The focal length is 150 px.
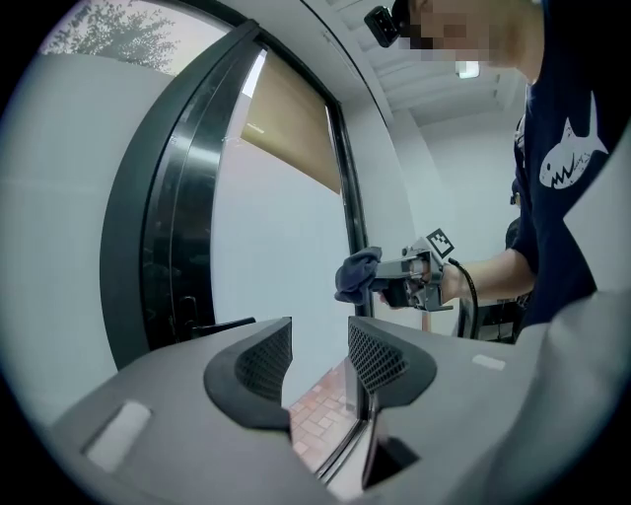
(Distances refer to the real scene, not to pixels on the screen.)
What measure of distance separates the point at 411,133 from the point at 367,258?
185.0 cm

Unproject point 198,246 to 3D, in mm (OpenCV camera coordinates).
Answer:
(-230, -8, 244)

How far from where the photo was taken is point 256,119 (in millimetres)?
383

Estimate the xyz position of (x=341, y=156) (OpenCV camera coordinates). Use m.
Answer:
(0.164, -0.641, 0.909)

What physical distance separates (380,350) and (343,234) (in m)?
0.745

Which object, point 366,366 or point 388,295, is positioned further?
point 388,295

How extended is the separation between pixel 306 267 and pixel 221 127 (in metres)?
0.499

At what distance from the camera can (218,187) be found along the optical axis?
0.977 feet

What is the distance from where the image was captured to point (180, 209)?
8.30 inches

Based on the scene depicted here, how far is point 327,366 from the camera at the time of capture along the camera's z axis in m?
0.527

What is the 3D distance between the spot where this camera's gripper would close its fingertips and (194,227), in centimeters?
29.3

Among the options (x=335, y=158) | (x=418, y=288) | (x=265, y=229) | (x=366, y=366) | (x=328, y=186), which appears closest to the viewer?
(x=366, y=366)

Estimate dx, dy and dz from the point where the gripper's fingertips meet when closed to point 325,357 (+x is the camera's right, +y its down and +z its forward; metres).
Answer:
(0.026, 0.381, 0.416)

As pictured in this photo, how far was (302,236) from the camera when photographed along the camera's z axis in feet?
1.715

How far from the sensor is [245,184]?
0.360m

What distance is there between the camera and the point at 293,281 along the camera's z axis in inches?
18.11

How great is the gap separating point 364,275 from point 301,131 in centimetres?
70.2

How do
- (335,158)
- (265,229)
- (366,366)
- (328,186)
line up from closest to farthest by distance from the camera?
(366,366) < (265,229) < (328,186) < (335,158)

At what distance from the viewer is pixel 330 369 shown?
0.536 metres

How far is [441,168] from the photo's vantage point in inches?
42.68

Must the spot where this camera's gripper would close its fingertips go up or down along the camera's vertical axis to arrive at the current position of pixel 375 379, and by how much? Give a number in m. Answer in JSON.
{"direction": "down", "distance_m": 0.032}

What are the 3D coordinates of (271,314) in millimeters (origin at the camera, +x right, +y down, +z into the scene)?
(-124, 173, 375)

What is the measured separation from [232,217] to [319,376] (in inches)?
24.73

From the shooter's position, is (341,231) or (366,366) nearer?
(366,366)

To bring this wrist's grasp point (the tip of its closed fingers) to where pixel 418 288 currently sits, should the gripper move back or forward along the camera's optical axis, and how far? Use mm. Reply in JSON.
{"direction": "forward", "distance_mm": 139}

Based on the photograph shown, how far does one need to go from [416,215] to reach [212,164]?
140.2 cm

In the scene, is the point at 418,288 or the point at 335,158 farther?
the point at 335,158
